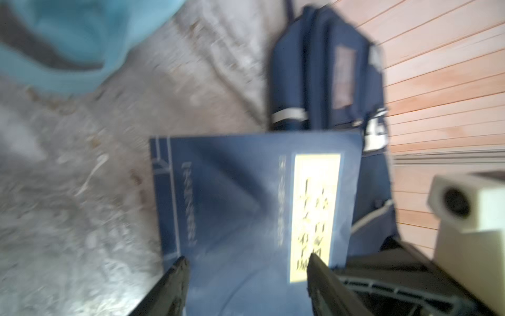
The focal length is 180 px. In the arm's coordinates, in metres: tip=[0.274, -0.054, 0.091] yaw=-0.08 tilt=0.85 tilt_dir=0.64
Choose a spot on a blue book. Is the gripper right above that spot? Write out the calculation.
Blue book: pixel (255, 196)
Going straight down, the gripper lands at: (183, 227)
Gap right in the picture ≈ 0.011 m
Gap up in the picture ≈ 0.032 m
Picture right, in the arm's axes = (cos(yaw), sin(yaw)) = (cos(-0.08), sin(-0.08)) = (0.997, -0.080)
Picture up, in the arm's axes = (-sin(yaw), cos(yaw)) = (0.080, 0.997)
Move = gap right × picture right + gap up × picture up = 0.011 × (0.997, -0.080) + 0.032 × (0.080, 0.997) = (0.014, 0.031) m
New position = tip + move = (0.274, -0.054) + (0.014, 0.031) = (0.288, -0.023) m
Distance to move = √(0.014² + 0.031²) = 0.034 m
Lined up (within 0.02 m)? 0.034 ≥ 0.02, so no
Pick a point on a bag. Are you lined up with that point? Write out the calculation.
Bag: pixel (92, 31)
Going straight down, the gripper lands at: (183, 227)
Gap right in the picture ≈ -0.066 m
Gap up in the picture ≈ 0.121 m
Picture right, in the arm's axes = (cos(yaw), sin(yaw)) = (cos(-0.08), sin(-0.08)) = (0.997, -0.080)
Picture up, in the arm's axes = (-sin(yaw), cos(yaw)) = (0.080, 0.997)
Move = gap right × picture right + gap up × picture up = -0.066 × (0.997, -0.080) + 0.121 × (0.080, 0.997) = (-0.056, 0.126) m
New position = tip + move = (0.274, -0.054) + (-0.056, 0.126) = (0.218, 0.072) m
Distance to move = √((-0.056)² + 0.126²) = 0.138 m
Lined up (within 0.02 m)? 0.138 ≥ 0.02, so no
